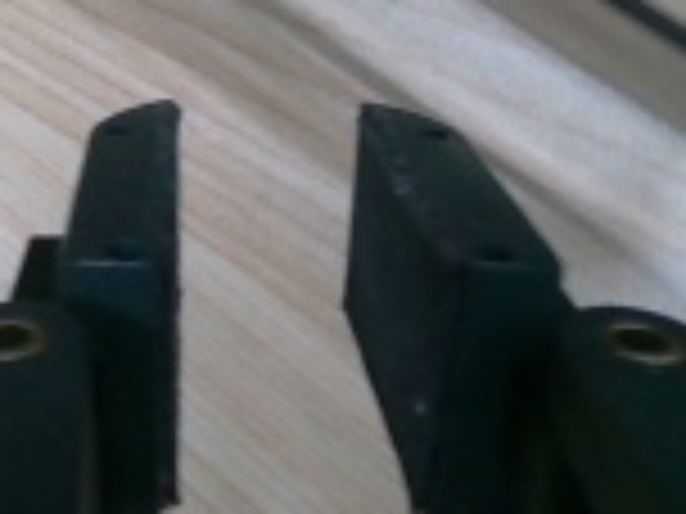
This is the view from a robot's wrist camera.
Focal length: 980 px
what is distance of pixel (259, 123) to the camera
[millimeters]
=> approximately 160 mm
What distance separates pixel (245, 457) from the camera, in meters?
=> approximately 0.154 m
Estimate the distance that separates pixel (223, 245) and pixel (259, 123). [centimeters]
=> approximately 2.1 cm
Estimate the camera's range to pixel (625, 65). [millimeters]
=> approximately 167 mm
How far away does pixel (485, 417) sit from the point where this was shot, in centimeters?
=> approximately 8.3 cm
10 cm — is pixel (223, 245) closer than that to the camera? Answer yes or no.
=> no
